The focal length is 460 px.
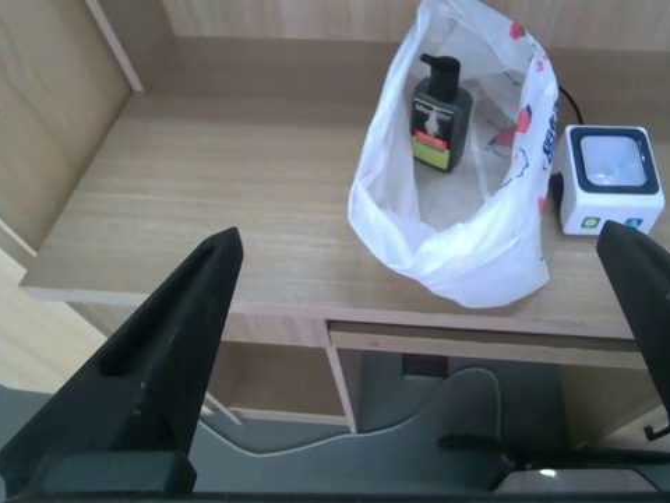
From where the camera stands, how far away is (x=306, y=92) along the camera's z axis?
645 mm

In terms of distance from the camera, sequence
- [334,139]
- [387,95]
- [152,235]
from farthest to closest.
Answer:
[334,139], [152,235], [387,95]

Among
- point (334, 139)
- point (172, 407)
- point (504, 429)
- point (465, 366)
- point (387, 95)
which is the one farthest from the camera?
point (465, 366)

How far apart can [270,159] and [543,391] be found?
0.847 m

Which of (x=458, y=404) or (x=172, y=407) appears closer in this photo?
(x=172, y=407)

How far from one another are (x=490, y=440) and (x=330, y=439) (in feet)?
1.154

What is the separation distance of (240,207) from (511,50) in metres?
0.348

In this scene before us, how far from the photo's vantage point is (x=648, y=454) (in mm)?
891

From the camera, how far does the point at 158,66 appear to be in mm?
694

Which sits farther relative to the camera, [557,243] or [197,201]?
[197,201]

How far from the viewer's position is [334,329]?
1.753 ft

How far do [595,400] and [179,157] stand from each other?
863mm

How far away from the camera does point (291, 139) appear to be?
594 mm

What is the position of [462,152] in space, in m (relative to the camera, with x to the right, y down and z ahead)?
(0.146, -0.114, 0.534)

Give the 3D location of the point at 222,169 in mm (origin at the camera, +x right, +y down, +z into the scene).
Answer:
(-135, -97, 570)

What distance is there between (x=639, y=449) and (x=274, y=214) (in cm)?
86.9

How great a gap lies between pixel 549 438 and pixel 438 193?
0.748 meters

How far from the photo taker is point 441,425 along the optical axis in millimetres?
1021

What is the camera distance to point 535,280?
16.69 inches

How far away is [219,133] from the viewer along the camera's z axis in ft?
1.993

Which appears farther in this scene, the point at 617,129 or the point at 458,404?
the point at 458,404

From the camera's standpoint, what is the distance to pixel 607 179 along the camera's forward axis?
1.468 ft

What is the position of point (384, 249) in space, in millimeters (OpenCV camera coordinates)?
(40, -2, 387)
